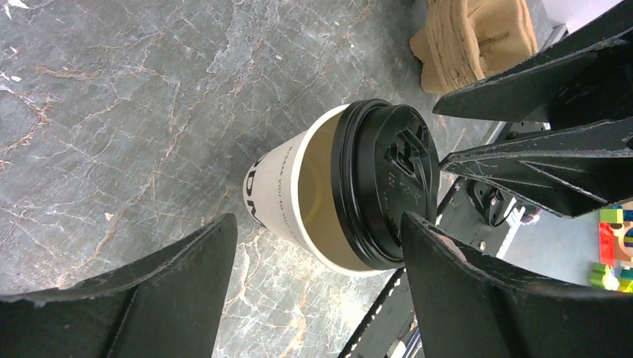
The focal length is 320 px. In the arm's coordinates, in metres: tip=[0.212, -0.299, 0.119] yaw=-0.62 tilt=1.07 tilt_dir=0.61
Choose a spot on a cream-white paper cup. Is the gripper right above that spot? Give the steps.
Cream-white paper cup: pixel (287, 190)
Spot straight below the gripper: (317, 220)
Error right in the picture ≈ -0.013 m
Error up in the picture ≈ 0.014 m
Picture right, in the arm's axes = (cos(yaw), sin(yaw)) = (cos(-0.62), sin(-0.62)) = (0.814, -0.581)
Picture up, in the arm's axes = (-sin(yaw), cos(yaw)) = (0.581, 0.814)
Move = error right × picture right + error up × picture up = -0.013 × (0.814, -0.581) + 0.014 × (0.581, 0.814) = (-0.002, 0.019) m
New position = tip + move = (0.212, -0.299) + (-0.002, 0.019) = (0.210, -0.280) m
Distance to move = √((-0.002)² + 0.019²) = 0.019 m
Lined up (within 0.02 m)? 0.019 < 0.02, so yes
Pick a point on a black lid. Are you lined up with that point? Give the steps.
Black lid: pixel (385, 169)
Spot straight below the gripper: (317, 220)
Error right in the picture ≈ 0.025 m
Error up in the picture ≈ 0.022 m
Picture right, in the arm's axes = (cos(yaw), sin(yaw)) = (cos(-0.62), sin(-0.62)) = (0.814, -0.581)
Picture up, in the arm's axes = (-sin(yaw), cos(yaw)) = (0.581, 0.814)
Move = error right × picture right + error up × picture up = 0.025 × (0.814, -0.581) + 0.022 × (0.581, 0.814) = (0.033, 0.003) m
New position = tip + move = (0.212, -0.299) + (0.033, 0.003) = (0.245, -0.296) m
Distance to move = √(0.033² + 0.003²) = 0.033 m
Lined up (within 0.02 m)? 0.033 ≥ 0.02, so no
